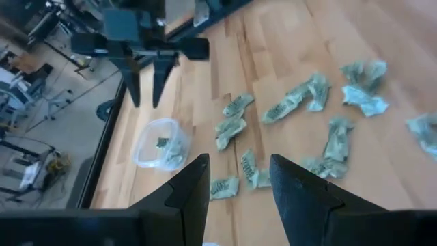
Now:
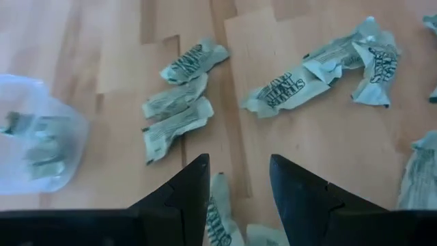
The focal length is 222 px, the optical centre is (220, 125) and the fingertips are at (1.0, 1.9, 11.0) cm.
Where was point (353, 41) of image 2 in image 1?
[307, 83]
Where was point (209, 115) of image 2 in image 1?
[244, 125]
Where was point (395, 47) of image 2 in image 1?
[325, 84]
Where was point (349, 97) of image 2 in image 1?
[306, 109]
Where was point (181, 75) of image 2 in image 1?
[232, 111]
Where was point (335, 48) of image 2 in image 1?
[300, 88]
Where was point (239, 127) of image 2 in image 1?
[259, 130]
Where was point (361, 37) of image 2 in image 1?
[311, 81]
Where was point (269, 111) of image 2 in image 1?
[270, 120]
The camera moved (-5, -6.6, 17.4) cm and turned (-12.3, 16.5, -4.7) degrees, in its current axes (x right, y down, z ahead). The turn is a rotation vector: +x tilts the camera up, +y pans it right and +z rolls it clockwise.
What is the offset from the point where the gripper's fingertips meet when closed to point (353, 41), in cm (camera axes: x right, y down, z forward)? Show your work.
Same point in image 1: (307, 83)
Lens distortion: small
Without the rotation = (307, 83) rotated by (12.3, -16.5, 4.7) degrees = (247, 40)
Shift in x = 247 - 353 = -106 px
Pixels from centre = 247 - 220 = 27 px
Depth = (focal length · move right - pixels from centre · move ahead) / shift = (222 · (-5) - 27 · 17.4) / (-106) = (-1110 - 469.8) / (-106) = -1579.8 / (-106) = 14.9 cm
Right of the camera = (x - centre x) · depth / focal length = (353 - 220) · 14.9 / 222 = 8.9 cm
Down from the camera = (y - centre y) · depth / focal length = (41 - 125) · 14.9 / 222 = -5.6 cm
From the fingertips = (right, down, depth) - fingertips = (8.9, -5.6, 14.9) - (1.0, 1.9, 11.0) = (7.9, -7.5, 3.9) cm
Is that point where the fingertips would close? no
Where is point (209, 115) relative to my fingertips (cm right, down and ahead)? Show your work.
Same point in image 1: (244, 125)
Lens distortion: small
Without the rotation = (244, 125) rotated by (12.3, -16.5, 4.7) degrees = (181, 75)
Shift in y = 75 - 115 = -40 px
Pixels from centre = 75 - 125 = -50 px
Depth = (focal length · move down - pixels from centre · move ahead) / shift = (222 · (-6.6) - (-50) · 17.4) / (-40) = (-1465.2 - (-870)) / (-40) = -595.2 / (-40) = 14.9 cm
Right of the camera = (x - centre x) · depth / focal length = (209 - 220) · 14.9 / 222 = -0.7 cm
Down from the camera = (y - centre y) · depth / focal length = (115 - 125) · 14.9 / 222 = -0.7 cm
From the fingertips = (right, down, depth) - fingertips = (-0.7, -0.7, 14.9) - (1.0, 1.9, 11.0) = (-1.7, -2.6, 3.9) cm
Is that point where the fingertips would close? no
